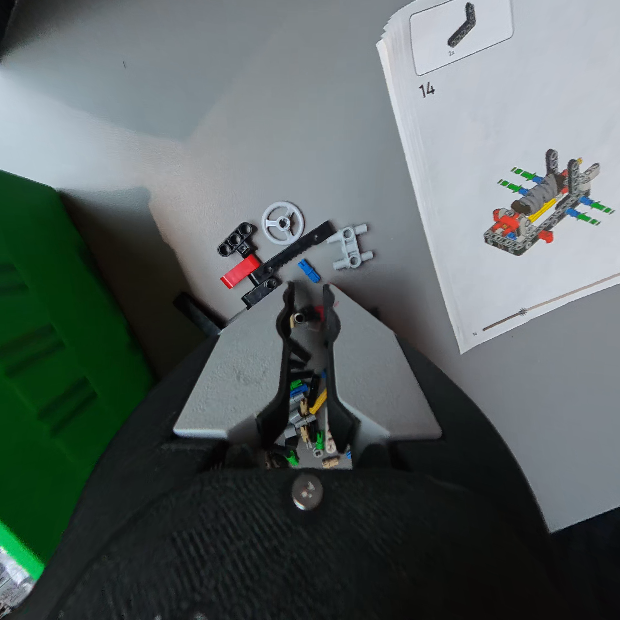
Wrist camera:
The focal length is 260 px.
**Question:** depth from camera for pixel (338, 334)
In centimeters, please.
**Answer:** 9.6 cm

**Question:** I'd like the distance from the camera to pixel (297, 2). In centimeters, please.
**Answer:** 12.1 cm

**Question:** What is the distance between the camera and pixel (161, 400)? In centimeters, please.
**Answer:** 7.2 cm

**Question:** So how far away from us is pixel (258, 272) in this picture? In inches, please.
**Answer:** 5.9 in

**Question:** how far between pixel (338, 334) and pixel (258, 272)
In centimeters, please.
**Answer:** 7.3 cm

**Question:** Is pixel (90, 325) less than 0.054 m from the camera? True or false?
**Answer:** False

